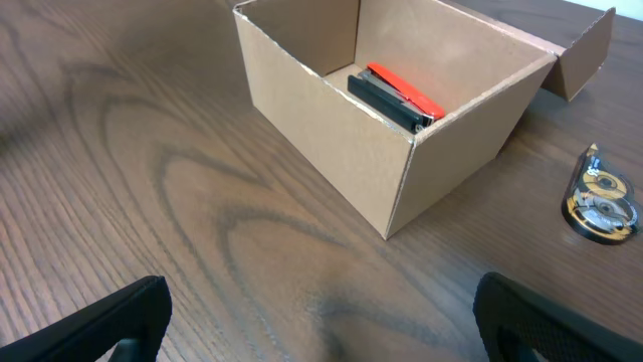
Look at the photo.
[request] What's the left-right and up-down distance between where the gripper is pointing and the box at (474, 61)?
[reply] right 12.1 cm, then up 5.0 cm
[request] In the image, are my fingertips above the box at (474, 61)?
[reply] no
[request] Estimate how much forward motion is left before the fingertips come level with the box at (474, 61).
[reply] 19.8 cm
